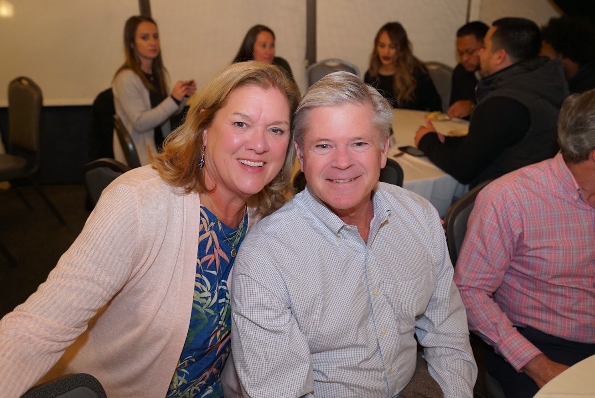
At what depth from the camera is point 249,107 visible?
4.53ft

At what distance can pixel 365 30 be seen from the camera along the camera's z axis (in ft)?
19.3

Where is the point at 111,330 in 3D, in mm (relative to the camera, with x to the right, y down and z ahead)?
(-520, 368, 1377)

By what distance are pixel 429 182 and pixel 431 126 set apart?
1.98ft

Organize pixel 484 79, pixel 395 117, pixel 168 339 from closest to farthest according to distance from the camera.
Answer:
pixel 168 339 < pixel 484 79 < pixel 395 117

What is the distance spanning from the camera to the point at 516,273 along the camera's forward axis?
5.74ft

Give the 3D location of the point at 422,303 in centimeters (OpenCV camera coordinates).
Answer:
(38, 32, 150)

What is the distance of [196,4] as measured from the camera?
5465 millimetres

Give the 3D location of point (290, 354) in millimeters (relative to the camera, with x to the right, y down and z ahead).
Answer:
(-19, 401, 1269)

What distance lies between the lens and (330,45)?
587 cm

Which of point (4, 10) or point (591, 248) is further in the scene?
point (4, 10)

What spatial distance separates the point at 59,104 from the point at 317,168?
490cm

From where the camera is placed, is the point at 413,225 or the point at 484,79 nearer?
the point at 413,225

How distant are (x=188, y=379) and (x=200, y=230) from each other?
0.46 metres

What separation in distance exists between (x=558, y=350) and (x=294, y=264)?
3.47ft

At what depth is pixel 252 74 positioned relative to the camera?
1393mm

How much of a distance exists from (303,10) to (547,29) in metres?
2.85

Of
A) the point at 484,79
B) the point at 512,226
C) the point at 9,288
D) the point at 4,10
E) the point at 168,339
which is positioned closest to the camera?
the point at 168,339

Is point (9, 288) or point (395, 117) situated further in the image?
point (395, 117)

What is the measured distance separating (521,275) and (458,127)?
2.35 meters

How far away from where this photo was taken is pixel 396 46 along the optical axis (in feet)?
15.1

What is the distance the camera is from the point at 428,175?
2.76m

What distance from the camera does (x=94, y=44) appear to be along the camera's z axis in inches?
210
